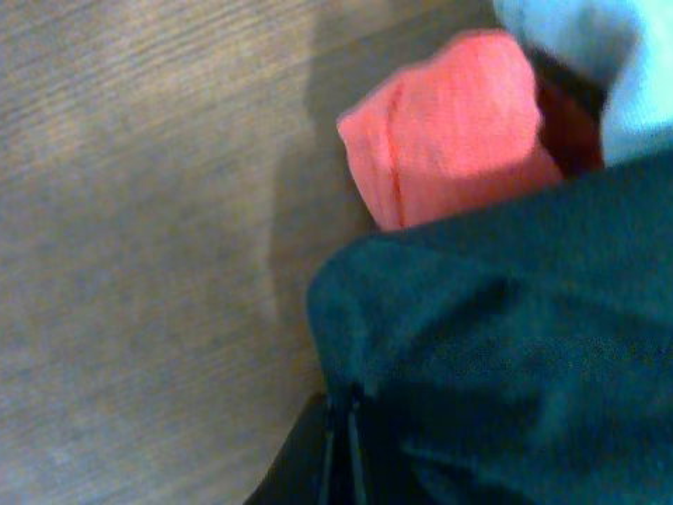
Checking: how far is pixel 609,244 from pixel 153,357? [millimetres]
89
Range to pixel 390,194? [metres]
0.085
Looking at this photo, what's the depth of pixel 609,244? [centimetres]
6.2
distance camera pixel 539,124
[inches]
2.9
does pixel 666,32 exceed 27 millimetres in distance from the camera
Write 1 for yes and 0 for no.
1
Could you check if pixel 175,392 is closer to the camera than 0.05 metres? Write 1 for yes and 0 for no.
0
